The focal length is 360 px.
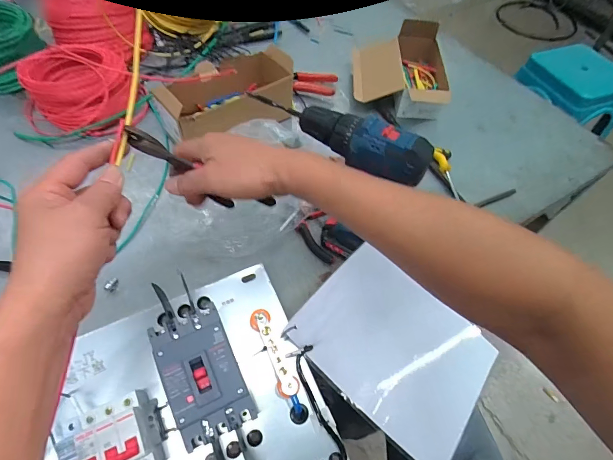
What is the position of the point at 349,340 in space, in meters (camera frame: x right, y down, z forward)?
(0.065, 0.168, 0.552)

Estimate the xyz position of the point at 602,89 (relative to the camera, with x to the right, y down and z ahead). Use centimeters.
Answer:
(93.3, -44.3, 113.6)

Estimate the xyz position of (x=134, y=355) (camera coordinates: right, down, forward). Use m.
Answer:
(-0.206, 0.150, 0.433)

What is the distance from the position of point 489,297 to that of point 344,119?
0.236 m

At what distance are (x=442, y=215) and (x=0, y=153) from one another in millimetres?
779

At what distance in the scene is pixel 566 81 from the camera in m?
1.197

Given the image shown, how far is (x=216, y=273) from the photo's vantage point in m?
0.524

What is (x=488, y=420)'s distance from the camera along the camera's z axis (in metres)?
1.022

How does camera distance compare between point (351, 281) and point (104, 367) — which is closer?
point (104, 367)

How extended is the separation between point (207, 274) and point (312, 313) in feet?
0.552

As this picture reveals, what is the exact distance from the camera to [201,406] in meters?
0.357

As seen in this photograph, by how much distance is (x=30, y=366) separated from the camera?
0.228m

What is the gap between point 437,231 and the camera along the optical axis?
10.82 inches

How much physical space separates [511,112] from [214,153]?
2.221 feet

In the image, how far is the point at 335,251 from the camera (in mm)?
537

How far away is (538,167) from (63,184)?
0.709 meters

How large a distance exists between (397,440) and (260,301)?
10.14 inches

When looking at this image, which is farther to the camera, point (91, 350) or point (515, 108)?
point (515, 108)

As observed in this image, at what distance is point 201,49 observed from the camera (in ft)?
2.605

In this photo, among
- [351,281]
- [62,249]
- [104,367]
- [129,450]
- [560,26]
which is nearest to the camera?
[62,249]

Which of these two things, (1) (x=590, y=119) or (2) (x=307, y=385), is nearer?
(2) (x=307, y=385)

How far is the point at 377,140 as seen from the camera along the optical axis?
382 mm

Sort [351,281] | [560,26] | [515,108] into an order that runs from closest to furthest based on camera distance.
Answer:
[351,281] → [515,108] → [560,26]
